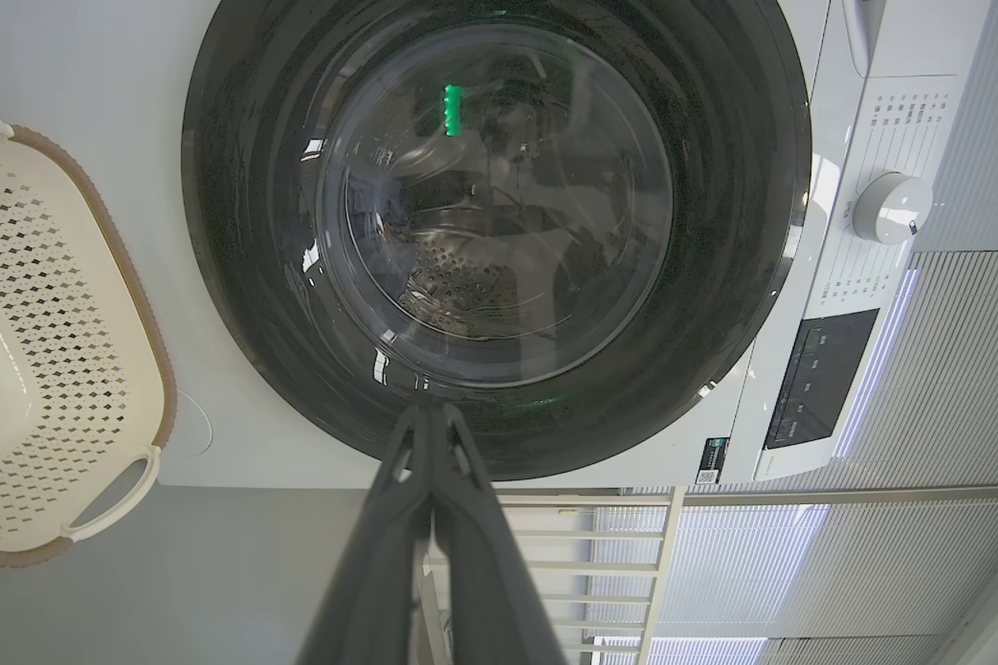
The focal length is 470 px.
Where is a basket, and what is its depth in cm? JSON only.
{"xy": [5, 393], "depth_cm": 42.1}
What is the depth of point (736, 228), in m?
0.33
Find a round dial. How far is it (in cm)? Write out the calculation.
Pixel: (898, 199)
Edges: (859, 200), (928, 218)
Apparent size = sqrt((928 - 859)^2 + (218 - 200)^2) = 71 px
Physical size: about 4.9 cm
Depth = focal length * physical size / apparent size = 470 * 4.9 / 71 = 32.4 cm
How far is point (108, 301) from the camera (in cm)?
42.3
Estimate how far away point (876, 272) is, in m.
0.35
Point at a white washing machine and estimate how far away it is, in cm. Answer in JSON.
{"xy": [548, 211], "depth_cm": 39.6}
